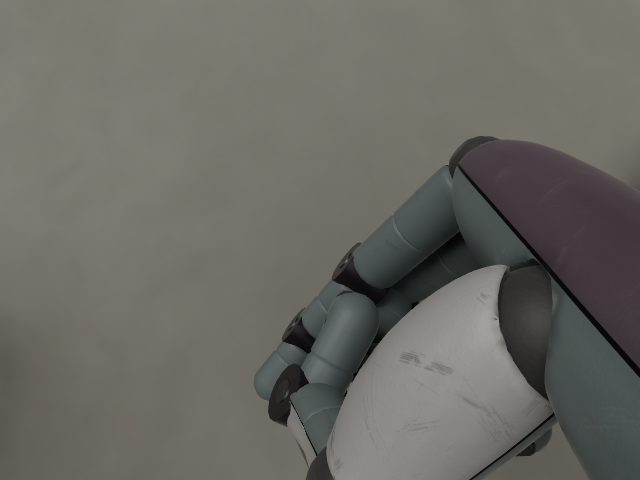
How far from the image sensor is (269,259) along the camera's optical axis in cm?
30.1

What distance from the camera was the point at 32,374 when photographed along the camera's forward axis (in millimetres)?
285

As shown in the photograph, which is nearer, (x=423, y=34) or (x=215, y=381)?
(x=215, y=381)

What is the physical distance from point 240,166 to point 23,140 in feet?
0.454

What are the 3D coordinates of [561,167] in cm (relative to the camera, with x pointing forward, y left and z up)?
(9.7, -4.6, 1.4)

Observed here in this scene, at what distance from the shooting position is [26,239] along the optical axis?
30.4cm

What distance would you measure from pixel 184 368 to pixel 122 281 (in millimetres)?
63

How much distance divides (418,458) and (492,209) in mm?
48

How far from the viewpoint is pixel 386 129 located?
323 millimetres

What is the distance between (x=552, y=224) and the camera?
0.276 ft

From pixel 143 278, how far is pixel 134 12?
0.602 ft

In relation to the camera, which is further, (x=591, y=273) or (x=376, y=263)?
(x=376, y=263)

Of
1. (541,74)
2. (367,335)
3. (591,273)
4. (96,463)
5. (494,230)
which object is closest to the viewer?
(591,273)

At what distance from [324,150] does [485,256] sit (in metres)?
0.227

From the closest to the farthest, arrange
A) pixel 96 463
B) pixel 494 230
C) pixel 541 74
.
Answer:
1. pixel 494 230
2. pixel 96 463
3. pixel 541 74

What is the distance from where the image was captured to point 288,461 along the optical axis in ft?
0.898

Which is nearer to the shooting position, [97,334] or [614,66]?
[97,334]

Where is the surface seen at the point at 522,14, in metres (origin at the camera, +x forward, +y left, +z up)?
(0.344, -0.137, 0.152)

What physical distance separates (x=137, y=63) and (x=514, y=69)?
0.812 ft

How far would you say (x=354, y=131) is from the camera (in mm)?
322

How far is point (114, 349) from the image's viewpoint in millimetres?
288

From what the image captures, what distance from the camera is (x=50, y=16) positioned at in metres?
0.343

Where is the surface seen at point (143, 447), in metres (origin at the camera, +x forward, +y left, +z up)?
(0.275, 0.096, -0.112)
